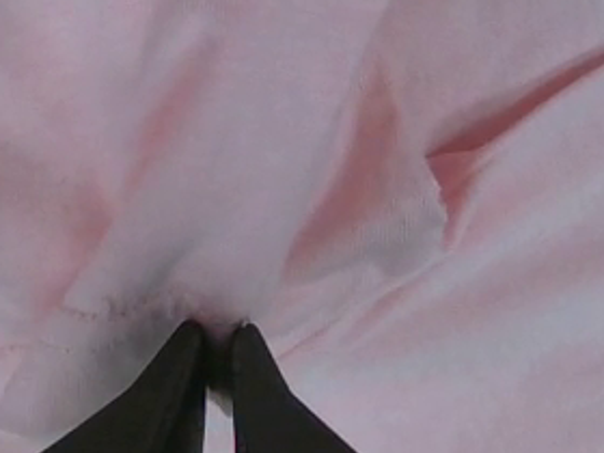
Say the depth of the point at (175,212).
16.3 cm
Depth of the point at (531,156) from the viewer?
17.3 cm
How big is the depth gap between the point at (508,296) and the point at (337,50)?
2.5 cm
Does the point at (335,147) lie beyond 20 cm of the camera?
no
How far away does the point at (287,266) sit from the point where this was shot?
16.8 cm
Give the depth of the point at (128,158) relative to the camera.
16.3 cm
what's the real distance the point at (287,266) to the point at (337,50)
4.3 cm
